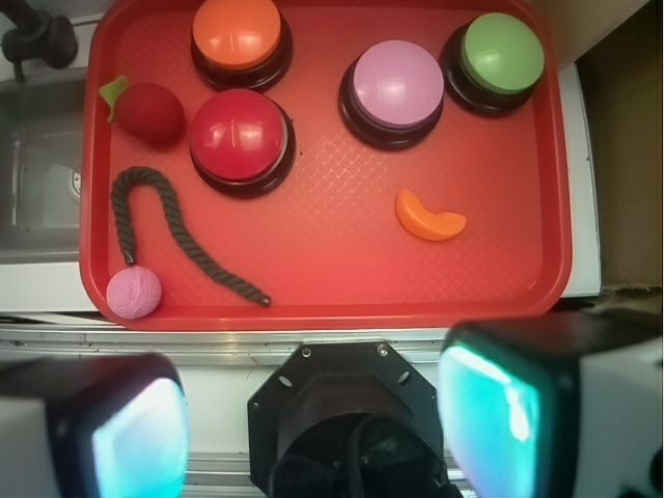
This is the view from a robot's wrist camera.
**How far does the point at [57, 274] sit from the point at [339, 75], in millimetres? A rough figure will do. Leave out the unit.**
308

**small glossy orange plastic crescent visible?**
yes

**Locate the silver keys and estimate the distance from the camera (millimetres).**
not in view

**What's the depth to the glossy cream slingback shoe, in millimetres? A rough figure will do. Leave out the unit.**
not in this picture

